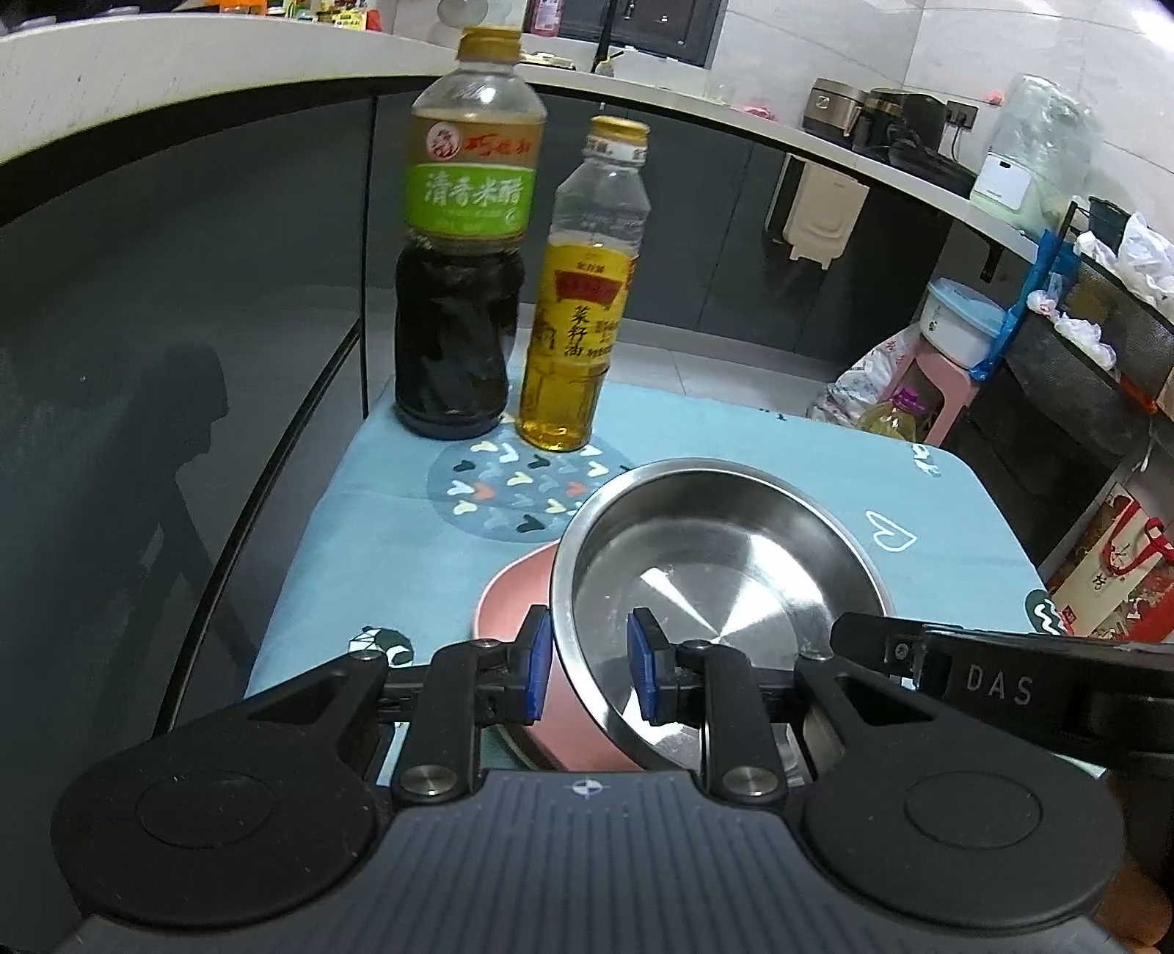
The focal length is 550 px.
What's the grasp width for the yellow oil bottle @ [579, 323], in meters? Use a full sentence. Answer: The span of the yellow oil bottle @ [579, 323] from edge to edge is 0.051 m.
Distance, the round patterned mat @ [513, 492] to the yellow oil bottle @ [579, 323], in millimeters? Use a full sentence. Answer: Measured point to point, the round patterned mat @ [513, 492] and the yellow oil bottle @ [579, 323] are 108 mm apart.
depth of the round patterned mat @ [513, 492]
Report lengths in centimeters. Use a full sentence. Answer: The range from the camera to the round patterned mat @ [513, 492] is 33.2 cm.
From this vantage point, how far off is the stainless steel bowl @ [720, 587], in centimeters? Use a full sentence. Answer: The camera is separated from the stainless steel bowl @ [720, 587] by 19.3 cm.
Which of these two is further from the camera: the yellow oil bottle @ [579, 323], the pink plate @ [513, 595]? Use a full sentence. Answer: Of the yellow oil bottle @ [579, 323] and the pink plate @ [513, 595], the more distant from the viewpoint is the yellow oil bottle.
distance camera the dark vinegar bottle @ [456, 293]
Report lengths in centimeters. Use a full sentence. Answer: Measured from the camera, the dark vinegar bottle @ [456, 293] is 29.1 cm away.
